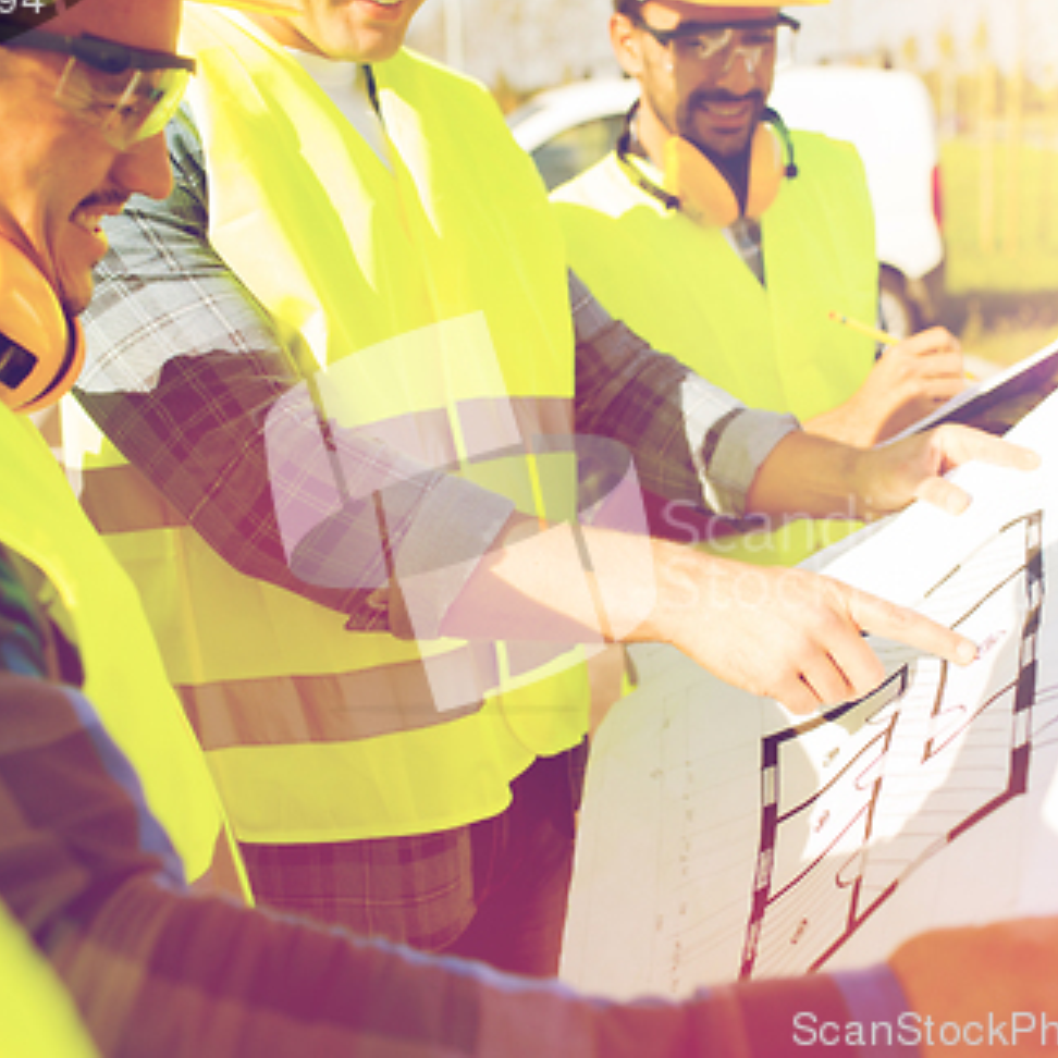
| the high-visibility vest @ (396, 367) distance from lens | 1.122 meters. |
| camera depth of the clear safety glasses @ (96, 76) | 0.829 meters. |
